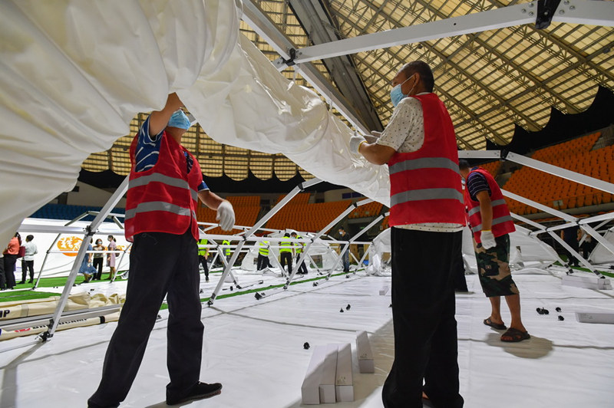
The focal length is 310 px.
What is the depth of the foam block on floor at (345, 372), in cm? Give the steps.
Endpoints: (342, 344), (345, 402)
Real size ≈ 29.7 cm
Apparent size = √((345 - 342)² + (402 - 344)²) = 58 px
Distance from the camera = focal length · real size / apparent size = 310 · 29.7 / 58 = 158.7 cm
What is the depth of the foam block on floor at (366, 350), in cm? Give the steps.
Endpoints: (362, 331), (367, 373)
Real size ≈ 26.7 cm
Apparent size = √((367 - 362)² + (373 - 331)²) = 42 px
Distance from the camera = focal length · real size / apparent size = 310 · 26.7 / 42 = 197.1 cm
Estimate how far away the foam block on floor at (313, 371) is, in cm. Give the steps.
Endpoints: (316, 346), (309, 404)
Real size ≈ 29.7 cm
Apparent size = √((316 - 309)² + (404 - 346)²) = 58 px
Distance from the camera = focal length · real size / apparent size = 310 · 29.7 / 58 = 158.7 cm
